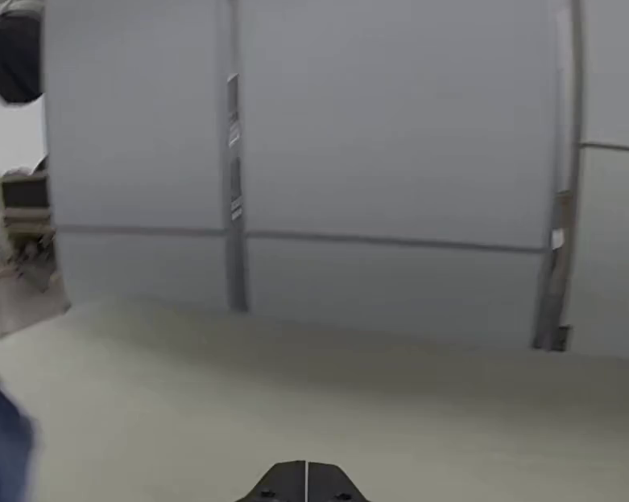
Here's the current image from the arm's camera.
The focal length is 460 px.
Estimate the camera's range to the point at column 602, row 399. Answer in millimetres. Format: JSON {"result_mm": 661}
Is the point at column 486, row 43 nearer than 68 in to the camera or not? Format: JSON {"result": true}
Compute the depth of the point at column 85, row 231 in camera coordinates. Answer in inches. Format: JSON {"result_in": 68.9}
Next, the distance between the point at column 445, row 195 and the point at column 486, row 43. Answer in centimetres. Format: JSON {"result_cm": 44.1}
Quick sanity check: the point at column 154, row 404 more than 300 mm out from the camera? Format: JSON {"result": true}
